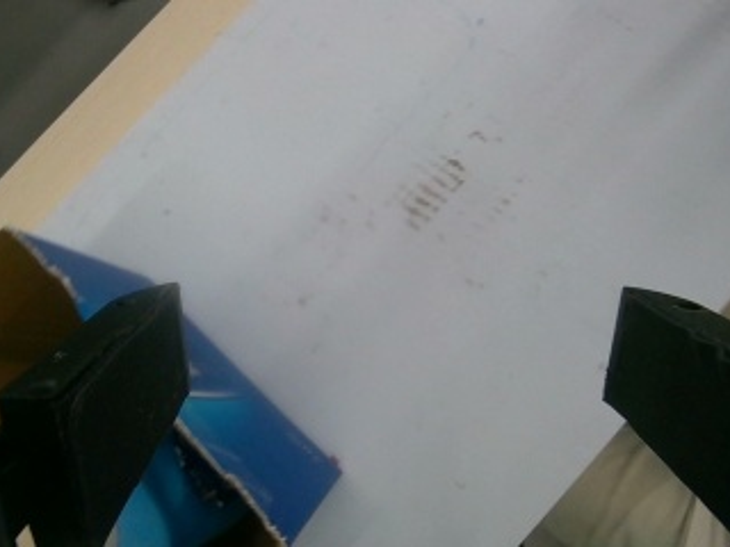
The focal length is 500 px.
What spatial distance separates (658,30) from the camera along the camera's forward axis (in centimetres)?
45.9

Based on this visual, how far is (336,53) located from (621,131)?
10.61 inches

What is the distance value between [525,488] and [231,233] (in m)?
0.32

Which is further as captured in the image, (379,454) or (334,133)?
(334,133)

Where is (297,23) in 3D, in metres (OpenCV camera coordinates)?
(-0.067, -0.246, 0.484)

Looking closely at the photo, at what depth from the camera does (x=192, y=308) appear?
43.0cm

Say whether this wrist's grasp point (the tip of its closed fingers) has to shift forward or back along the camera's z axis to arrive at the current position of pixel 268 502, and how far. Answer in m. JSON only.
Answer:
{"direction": "forward", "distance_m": 0.144}

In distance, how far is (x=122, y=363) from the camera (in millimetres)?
72

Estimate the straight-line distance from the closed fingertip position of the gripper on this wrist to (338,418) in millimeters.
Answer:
311

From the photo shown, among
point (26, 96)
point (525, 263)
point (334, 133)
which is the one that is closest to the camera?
point (525, 263)

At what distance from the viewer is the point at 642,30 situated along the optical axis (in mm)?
460

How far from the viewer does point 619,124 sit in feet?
1.46

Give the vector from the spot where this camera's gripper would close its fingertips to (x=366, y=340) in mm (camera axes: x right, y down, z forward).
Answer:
(-5, 49, 302)

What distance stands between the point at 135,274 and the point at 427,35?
1.148ft

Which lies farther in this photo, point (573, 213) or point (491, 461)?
point (573, 213)

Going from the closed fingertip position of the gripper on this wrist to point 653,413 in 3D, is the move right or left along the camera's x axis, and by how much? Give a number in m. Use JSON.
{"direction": "right", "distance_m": 0.044}

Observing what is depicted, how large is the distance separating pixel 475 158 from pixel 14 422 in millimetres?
427

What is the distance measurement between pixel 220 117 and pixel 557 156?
0.31 meters

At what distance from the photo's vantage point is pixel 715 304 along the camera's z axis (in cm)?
40.7

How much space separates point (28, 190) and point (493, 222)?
0.45 meters

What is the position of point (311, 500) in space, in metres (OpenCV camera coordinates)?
(-0.034, 0.142, 0.307)

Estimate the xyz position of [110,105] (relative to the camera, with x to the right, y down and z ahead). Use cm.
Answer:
(-25.5, -16.8, 48.4)

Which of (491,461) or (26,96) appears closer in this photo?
(491,461)

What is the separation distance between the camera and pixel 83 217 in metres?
0.46

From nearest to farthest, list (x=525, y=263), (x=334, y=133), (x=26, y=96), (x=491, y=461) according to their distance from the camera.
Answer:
1. (x=491, y=461)
2. (x=525, y=263)
3. (x=334, y=133)
4. (x=26, y=96)

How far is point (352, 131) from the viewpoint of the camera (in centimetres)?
45.6

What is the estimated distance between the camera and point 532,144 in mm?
444
